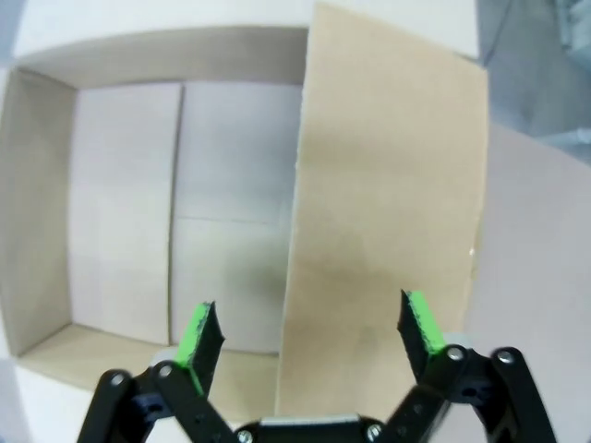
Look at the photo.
Of point 572,108 and point 149,243, the one with the larger depth is point 572,108.
The depth of point 490,378 is 8.6 cm.
Taking point 325,385 as the reference, point 546,322 is farther away by 13.0 cm.
For point 367,285 versus point 413,335, closer to the camera is point 413,335.
Measured in 3D, the distance from point 325,385 to point 367,285 is 6.2 cm.
The distance of point 149,243 from point 490,378 is about 29.0 cm.
